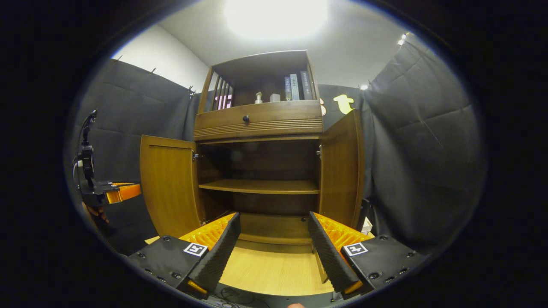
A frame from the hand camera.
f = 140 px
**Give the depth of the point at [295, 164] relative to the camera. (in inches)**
35.3 inches

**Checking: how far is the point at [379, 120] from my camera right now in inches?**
32.8 inches

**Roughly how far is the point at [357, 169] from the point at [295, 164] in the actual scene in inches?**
28.2 inches

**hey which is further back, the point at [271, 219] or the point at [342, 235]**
the point at [271, 219]

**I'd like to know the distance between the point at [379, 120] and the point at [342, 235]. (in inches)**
45.9 inches

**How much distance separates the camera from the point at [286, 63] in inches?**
24.1 inches

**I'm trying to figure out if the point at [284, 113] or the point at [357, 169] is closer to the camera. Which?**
the point at [357, 169]

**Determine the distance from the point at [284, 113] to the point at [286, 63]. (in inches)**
17.3 inches

